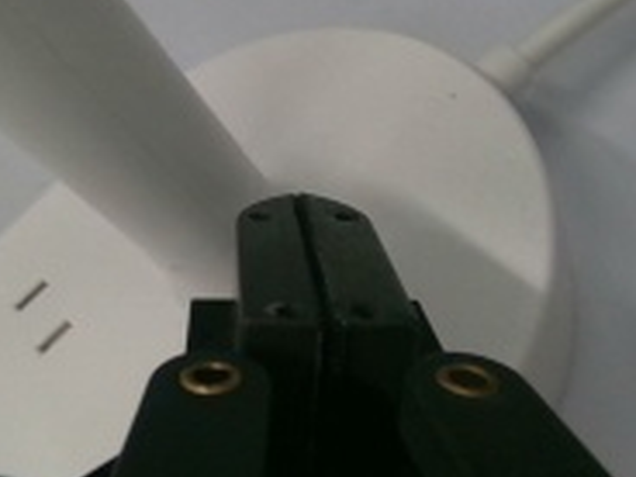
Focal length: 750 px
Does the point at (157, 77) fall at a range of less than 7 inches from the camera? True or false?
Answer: true
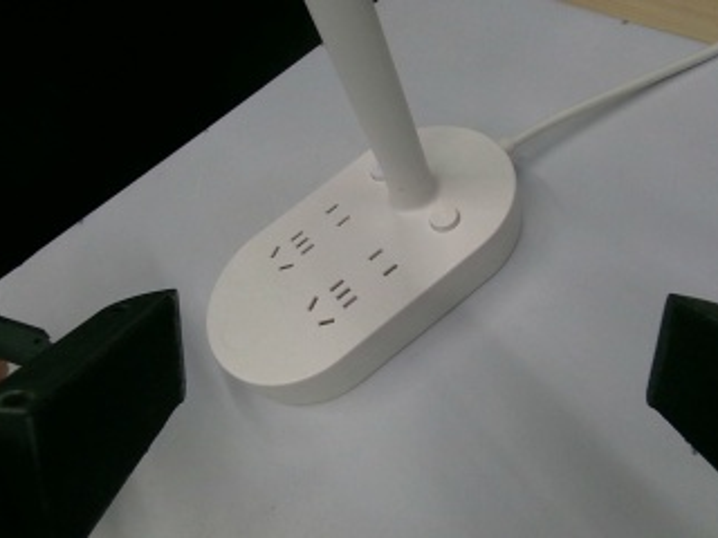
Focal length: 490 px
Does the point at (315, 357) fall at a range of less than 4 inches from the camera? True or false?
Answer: false
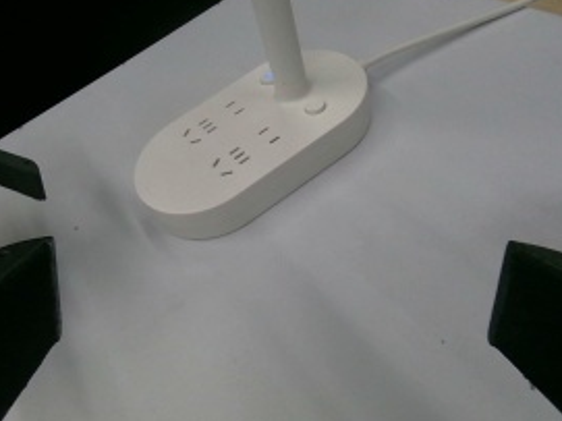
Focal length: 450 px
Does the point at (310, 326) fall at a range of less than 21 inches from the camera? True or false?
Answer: true
